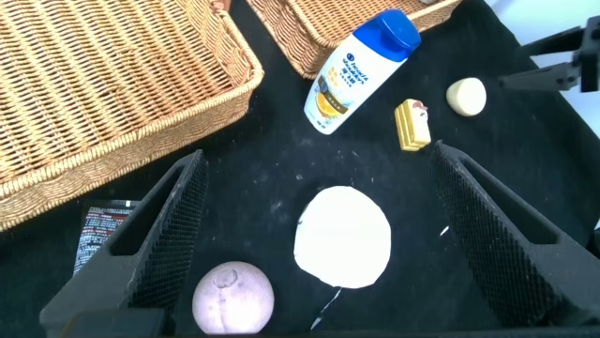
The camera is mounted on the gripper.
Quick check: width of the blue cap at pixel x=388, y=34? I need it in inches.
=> 1.5
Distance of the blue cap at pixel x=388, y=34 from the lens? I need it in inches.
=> 10.1
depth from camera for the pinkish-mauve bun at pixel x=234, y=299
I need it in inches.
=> 9.5
